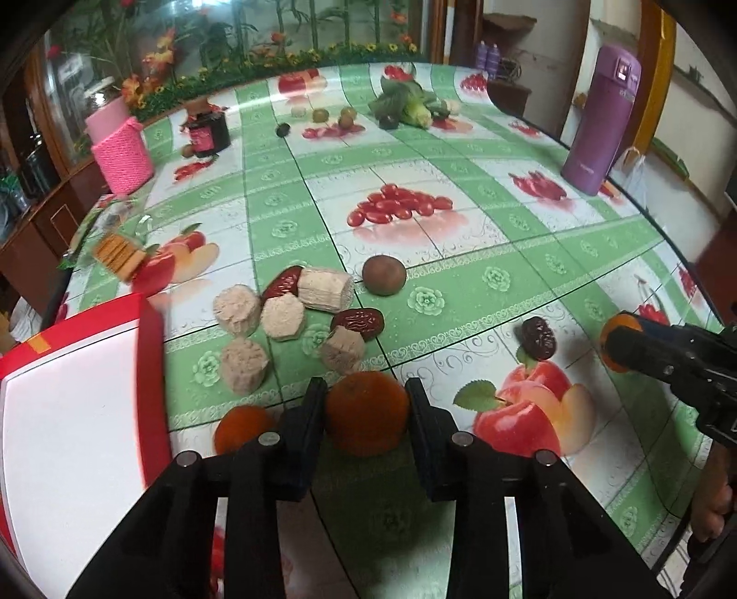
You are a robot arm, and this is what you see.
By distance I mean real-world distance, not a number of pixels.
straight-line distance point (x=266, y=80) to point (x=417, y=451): 0.569 meters
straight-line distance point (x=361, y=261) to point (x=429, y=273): 0.046 meters
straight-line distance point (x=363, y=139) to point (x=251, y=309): 0.276 meters
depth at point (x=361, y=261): 0.187 meters
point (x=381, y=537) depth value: 0.096 meters
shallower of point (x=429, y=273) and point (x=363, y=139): point (x=429, y=273)
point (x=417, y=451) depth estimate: 0.087 meters
